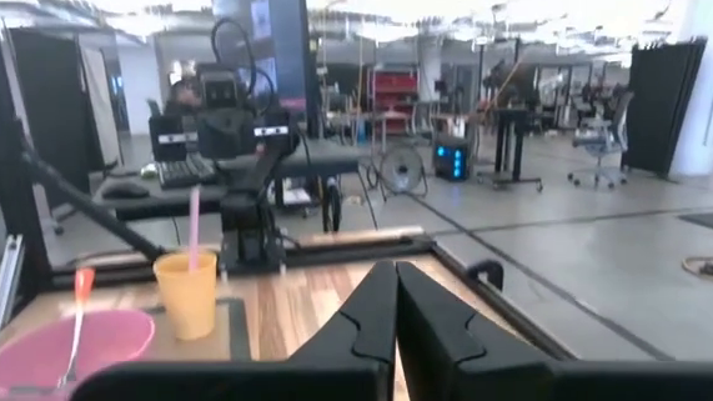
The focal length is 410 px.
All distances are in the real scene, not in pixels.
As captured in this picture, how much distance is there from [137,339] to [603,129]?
591.4cm

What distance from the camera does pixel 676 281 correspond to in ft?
8.403

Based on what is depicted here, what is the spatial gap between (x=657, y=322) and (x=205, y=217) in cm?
233.6

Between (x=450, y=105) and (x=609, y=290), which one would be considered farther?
(x=450, y=105)

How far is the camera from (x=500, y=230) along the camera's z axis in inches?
137.27

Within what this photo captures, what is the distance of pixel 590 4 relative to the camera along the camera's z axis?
5.121 metres

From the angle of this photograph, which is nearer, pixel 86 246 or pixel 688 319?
pixel 688 319

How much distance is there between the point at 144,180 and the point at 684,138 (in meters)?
5.827

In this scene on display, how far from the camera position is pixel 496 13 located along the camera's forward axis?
5127 millimetres

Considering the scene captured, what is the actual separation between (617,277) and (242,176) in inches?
108.00

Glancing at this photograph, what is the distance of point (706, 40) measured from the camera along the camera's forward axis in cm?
448.9

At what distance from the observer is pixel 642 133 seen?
197.02 inches

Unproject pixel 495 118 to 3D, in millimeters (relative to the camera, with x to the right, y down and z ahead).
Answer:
(1648, -979, 4817)

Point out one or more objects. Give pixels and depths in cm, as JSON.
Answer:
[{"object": "cup", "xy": [187, 294], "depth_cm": 51.8}]

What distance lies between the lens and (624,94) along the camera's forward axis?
16.599ft

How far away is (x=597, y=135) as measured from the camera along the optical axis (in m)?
5.200

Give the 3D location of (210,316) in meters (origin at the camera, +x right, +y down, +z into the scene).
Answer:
(-0.203, 0.161, 0.555)

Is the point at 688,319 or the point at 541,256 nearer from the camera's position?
the point at 688,319
